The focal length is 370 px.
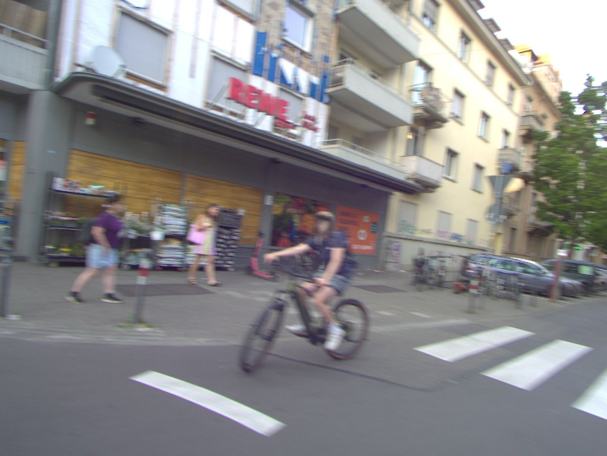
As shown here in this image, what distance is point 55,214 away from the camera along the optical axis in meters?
8.11

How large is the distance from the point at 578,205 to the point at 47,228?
24511 mm

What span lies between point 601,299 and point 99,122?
927 inches

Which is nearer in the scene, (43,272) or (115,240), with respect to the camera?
(115,240)

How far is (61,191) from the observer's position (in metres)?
7.87

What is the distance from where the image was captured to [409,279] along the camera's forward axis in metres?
14.6

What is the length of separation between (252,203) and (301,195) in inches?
80.5

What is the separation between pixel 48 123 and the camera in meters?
8.14

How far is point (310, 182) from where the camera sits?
13.5m

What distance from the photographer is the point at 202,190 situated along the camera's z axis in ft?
35.1

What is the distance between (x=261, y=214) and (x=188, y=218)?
2465 millimetres

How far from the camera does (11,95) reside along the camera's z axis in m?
8.64

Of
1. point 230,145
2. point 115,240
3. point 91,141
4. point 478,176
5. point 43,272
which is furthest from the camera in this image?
point 478,176

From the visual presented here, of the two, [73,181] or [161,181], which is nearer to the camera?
[73,181]

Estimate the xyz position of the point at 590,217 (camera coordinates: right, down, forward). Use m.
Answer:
(16.53, -0.58, 20.78)

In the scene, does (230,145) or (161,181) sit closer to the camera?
(161,181)

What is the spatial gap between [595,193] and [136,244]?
2763cm

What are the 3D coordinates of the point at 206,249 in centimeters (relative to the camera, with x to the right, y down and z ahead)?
(-203, 45, 800)

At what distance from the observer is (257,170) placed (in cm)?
1183

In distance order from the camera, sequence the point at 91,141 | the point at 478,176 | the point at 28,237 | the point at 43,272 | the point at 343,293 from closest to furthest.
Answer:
1. the point at 343,293
2. the point at 43,272
3. the point at 28,237
4. the point at 91,141
5. the point at 478,176

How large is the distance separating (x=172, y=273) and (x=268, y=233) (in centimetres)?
401

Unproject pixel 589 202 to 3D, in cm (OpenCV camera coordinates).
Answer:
(1614, -137, 2041)

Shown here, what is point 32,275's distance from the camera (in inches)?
269
